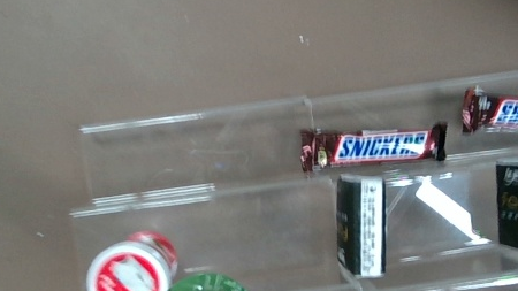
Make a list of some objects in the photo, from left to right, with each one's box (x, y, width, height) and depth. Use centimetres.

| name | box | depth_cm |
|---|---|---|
| Snickers bar | [300, 122, 147, 51] | 43.2 |
| small black box | [336, 175, 50, 102] | 33.4 |

